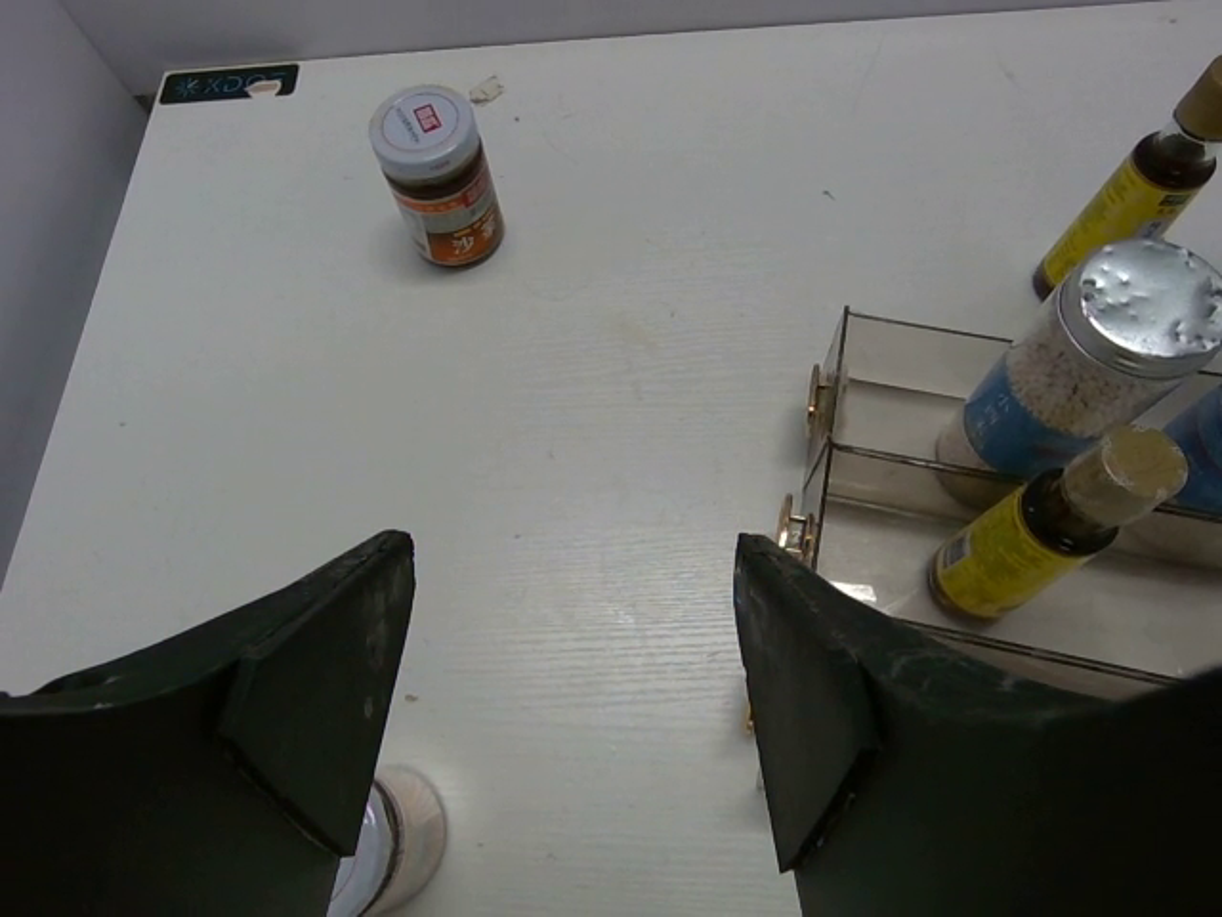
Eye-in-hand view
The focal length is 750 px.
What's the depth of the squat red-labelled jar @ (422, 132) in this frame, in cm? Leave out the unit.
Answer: 42.2
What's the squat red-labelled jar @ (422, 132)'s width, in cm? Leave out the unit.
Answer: 5.7
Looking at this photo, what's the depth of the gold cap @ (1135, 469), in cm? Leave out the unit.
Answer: 25.0
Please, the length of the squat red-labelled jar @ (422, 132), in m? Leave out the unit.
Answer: 0.105
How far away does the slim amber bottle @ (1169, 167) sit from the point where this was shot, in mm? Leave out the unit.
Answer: 356
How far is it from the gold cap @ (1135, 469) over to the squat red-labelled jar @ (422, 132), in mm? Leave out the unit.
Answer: 379
